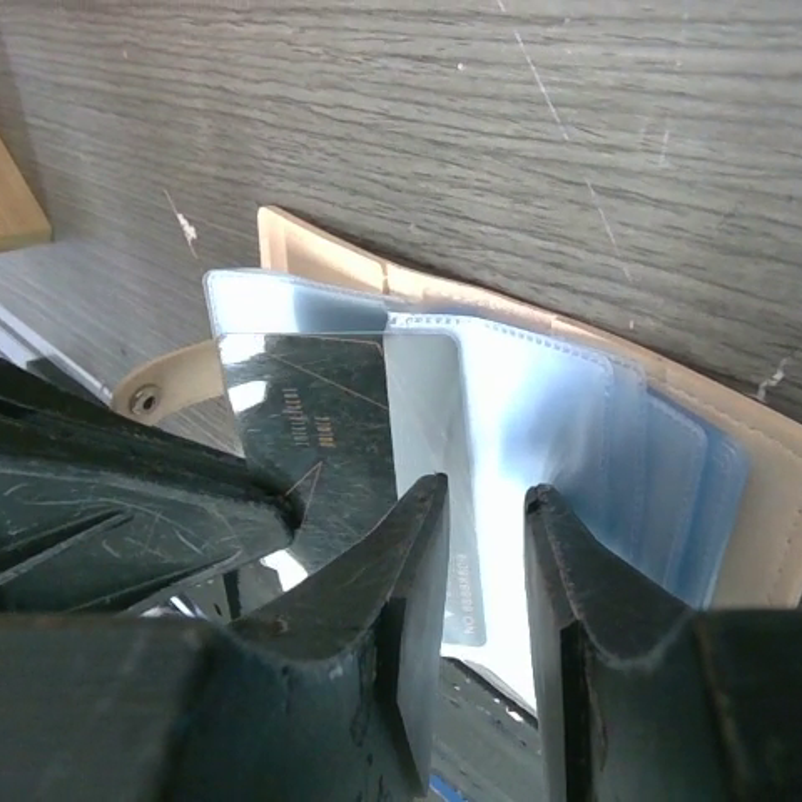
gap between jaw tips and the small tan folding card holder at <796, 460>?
0.062 metres
